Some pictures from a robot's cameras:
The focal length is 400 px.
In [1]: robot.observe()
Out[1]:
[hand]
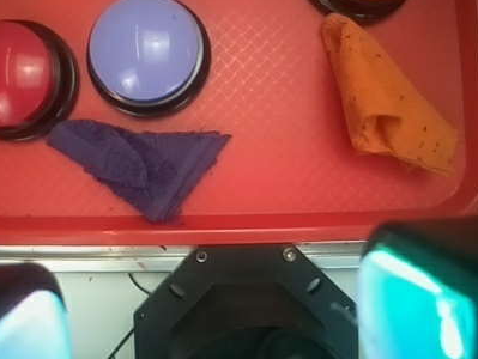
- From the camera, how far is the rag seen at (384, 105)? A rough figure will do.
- 0.23 meters.
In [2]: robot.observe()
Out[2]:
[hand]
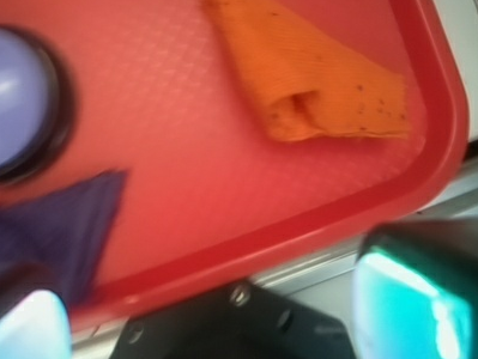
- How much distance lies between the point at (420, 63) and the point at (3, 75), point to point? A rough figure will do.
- 0.23 meters.
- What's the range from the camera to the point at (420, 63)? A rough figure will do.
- 0.23 meters.
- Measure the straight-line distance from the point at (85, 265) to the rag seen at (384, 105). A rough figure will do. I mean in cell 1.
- 0.23 meters.
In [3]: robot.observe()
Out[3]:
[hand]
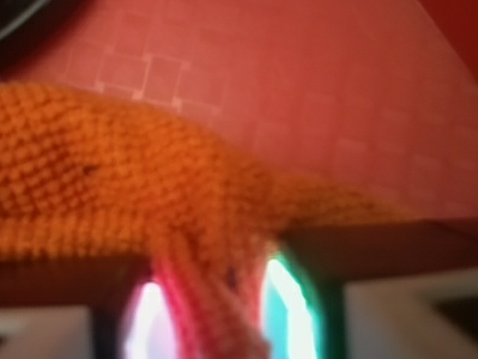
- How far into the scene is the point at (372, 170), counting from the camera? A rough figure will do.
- 0.09 meters.
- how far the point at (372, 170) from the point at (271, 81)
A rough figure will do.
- 0.03 meters.
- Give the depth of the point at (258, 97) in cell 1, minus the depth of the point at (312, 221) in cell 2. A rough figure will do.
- 0.06 meters.
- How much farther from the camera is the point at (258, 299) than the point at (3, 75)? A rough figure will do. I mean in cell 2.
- 0.04 meters.
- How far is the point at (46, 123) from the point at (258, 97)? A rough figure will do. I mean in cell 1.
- 0.15 meters.
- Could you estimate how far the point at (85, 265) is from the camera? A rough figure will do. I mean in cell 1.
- 0.29 meters.
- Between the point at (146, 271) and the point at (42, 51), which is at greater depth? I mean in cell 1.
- The point at (146, 271).
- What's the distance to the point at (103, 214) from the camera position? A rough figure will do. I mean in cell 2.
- 0.22 meters.
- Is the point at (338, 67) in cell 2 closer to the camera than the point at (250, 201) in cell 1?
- Yes.
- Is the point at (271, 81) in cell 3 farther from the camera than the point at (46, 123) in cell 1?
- No.
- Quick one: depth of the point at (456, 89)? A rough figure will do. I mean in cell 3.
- 0.09 meters.
